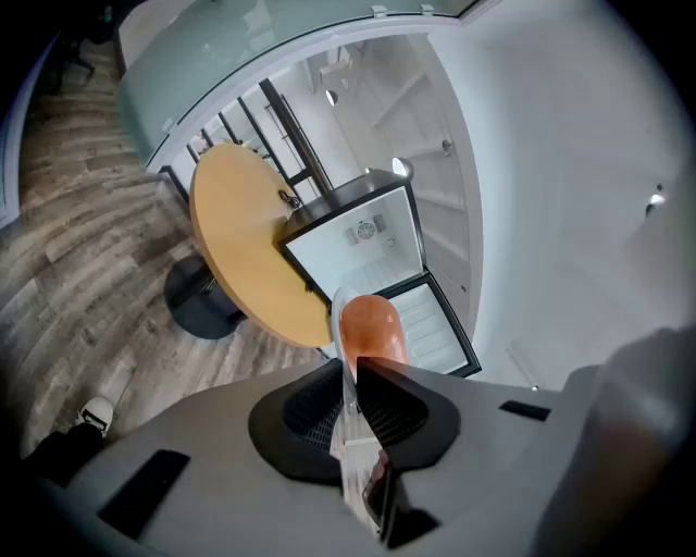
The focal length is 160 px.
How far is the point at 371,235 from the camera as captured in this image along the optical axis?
2.506 feet

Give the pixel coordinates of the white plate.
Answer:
(337, 322)

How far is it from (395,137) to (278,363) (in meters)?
5.099

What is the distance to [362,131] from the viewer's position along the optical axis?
3463 millimetres

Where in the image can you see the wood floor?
[75,251]

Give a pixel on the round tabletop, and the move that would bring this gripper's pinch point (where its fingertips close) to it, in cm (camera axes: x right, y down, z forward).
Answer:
(238,240), offset (-29.1, -14.7, 25.9)

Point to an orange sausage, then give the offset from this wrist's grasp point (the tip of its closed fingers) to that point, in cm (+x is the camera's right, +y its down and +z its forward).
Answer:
(373, 326), offset (0.9, -1.8, 0.2)

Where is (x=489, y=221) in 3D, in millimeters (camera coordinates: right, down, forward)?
(1329, -530, 1228)

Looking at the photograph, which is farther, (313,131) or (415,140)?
(313,131)

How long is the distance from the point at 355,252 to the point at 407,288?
31.7cm

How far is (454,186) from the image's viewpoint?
9.001 feet

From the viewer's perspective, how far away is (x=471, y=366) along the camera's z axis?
43.4cm

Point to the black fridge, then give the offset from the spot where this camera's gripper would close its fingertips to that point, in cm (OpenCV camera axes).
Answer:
(360,234), offset (4.4, -25.4, 64.2)

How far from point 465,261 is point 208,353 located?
4554mm

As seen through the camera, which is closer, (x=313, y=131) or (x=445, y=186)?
(x=445, y=186)

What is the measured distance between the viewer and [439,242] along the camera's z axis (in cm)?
402.7

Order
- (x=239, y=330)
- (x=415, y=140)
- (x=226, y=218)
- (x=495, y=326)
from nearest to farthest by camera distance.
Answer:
(x=226, y=218) → (x=239, y=330) → (x=495, y=326) → (x=415, y=140)

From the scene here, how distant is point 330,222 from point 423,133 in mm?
3760

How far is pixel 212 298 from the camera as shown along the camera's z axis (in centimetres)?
87.3

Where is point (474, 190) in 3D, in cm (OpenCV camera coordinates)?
(110.5, -76.3, 114.1)

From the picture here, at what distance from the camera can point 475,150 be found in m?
0.892

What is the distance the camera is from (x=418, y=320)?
23.21 inches
